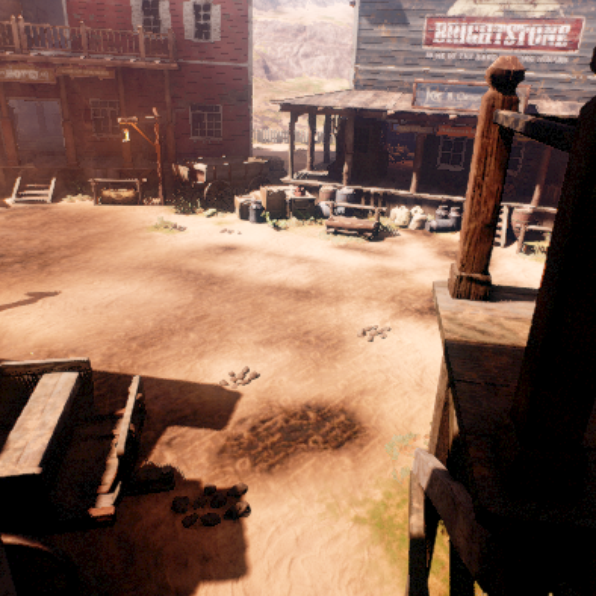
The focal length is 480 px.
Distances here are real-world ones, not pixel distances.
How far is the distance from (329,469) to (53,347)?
5360 millimetres

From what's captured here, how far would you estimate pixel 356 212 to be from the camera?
17594 millimetres

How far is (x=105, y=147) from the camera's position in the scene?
2128 cm

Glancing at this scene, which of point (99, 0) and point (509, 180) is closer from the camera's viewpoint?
point (509, 180)

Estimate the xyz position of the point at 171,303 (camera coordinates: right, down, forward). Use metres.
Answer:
(-2.62, 0.08, 10.31)

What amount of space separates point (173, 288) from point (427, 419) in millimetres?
6485

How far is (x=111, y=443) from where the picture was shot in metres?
5.01

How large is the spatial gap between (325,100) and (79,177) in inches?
395

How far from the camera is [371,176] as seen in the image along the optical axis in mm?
18506

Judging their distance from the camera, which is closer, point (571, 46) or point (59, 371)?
point (59, 371)

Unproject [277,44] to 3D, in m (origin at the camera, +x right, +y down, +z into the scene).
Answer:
(-2.30, -29.35, 54.74)

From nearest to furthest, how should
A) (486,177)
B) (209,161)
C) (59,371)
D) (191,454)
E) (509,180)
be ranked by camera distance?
(486,177)
(59,371)
(191,454)
(509,180)
(209,161)

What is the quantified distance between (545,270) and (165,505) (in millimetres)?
5346

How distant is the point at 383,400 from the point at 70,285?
7533 millimetres

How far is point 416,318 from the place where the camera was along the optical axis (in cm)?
995

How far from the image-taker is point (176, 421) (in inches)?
271

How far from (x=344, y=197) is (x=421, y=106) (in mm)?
3890

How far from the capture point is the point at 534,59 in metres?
15.3

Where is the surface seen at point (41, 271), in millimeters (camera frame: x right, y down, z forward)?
(-5982, -656, 11720)

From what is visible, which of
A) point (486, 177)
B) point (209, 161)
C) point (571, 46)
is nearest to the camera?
point (486, 177)

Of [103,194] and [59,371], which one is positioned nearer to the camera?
[59,371]

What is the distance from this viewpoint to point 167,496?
5677 mm

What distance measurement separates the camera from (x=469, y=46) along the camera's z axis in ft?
51.9
